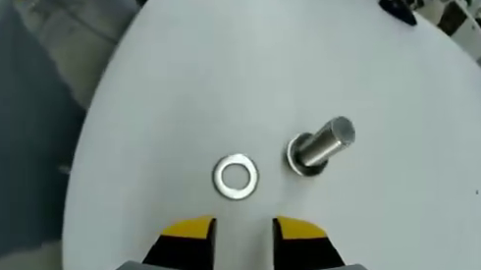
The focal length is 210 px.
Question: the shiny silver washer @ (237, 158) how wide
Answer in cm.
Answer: The shiny silver washer @ (237, 158): about 3.5 cm.

